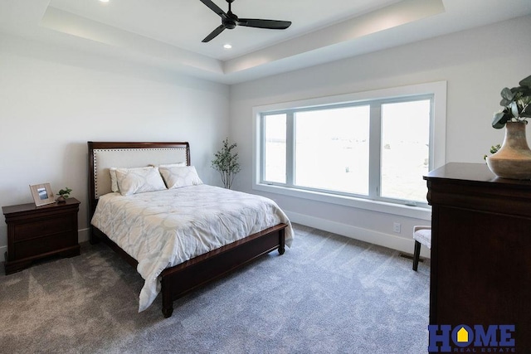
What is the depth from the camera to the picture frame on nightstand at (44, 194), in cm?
310.4
